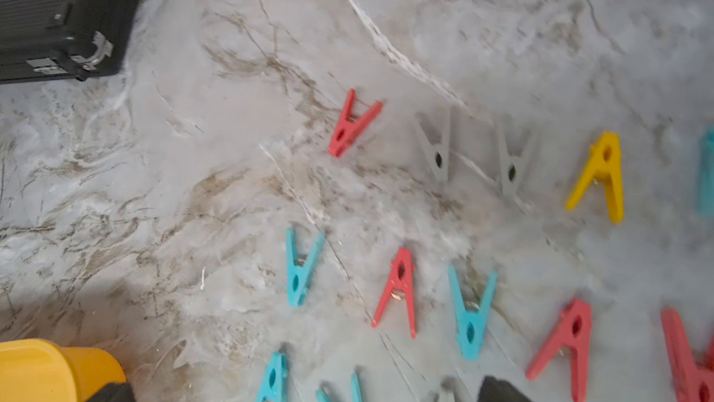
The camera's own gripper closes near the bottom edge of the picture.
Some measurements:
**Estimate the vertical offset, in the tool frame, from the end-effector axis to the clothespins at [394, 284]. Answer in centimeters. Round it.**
down 8 centimeters

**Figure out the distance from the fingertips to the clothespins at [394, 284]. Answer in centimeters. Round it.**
17 centimeters

